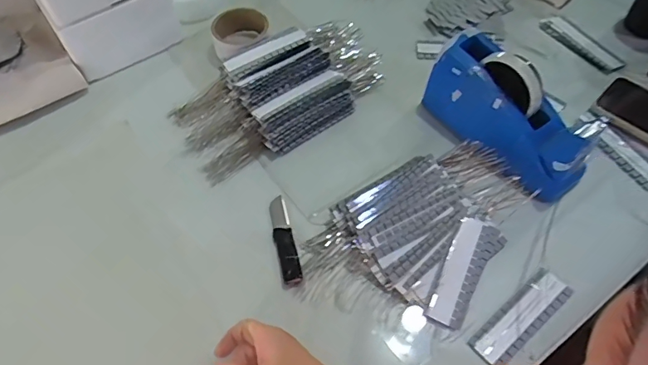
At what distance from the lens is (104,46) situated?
676 millimetres

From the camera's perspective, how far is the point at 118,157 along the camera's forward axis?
0.59m

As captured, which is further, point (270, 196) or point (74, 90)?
point (74, 90)

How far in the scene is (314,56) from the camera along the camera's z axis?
651mm

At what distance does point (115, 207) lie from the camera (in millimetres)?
568

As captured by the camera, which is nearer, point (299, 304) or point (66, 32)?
point (299, 304)

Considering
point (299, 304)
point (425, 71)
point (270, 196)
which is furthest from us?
point (425, 71)

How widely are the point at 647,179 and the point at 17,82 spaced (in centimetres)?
85.6

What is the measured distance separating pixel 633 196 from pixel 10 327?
771mm

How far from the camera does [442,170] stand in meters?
0.58

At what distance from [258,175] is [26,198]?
0.29m

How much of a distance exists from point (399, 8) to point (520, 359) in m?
0.54

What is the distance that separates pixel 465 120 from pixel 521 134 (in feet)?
0.23

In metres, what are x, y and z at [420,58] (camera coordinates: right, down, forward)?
(0.146, -0.189, 0.730)

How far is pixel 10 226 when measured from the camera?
0.55m

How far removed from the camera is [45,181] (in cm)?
57.2

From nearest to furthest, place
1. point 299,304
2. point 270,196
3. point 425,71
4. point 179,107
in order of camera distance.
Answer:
point 299,304 < point 270,196 < point 179,107 < point 425,71

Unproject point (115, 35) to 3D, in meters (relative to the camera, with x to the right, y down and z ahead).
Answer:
(-0.307, -0.216, 0.680)

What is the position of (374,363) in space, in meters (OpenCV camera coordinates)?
(0.052, 0.188, 0.492)

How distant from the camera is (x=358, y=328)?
19.83 inches

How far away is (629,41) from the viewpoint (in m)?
0.79

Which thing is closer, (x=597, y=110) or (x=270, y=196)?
(x=270, y=196)

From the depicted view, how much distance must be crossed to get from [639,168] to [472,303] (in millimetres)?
307
